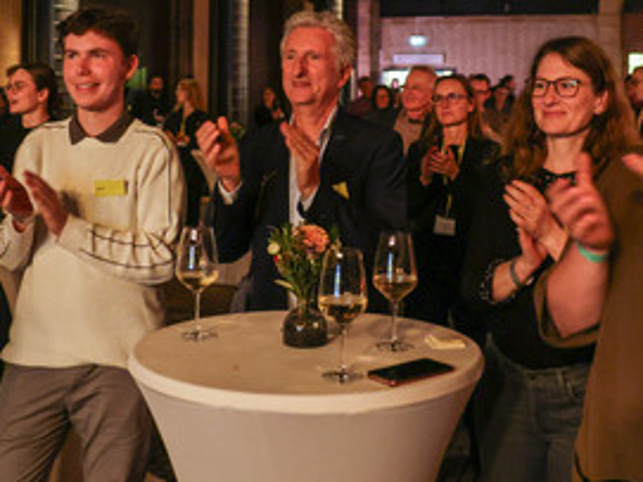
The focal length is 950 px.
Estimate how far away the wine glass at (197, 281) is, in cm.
211.3
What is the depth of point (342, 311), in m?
1.942
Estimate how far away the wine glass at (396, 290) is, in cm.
200.4
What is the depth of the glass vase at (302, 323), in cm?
212.3
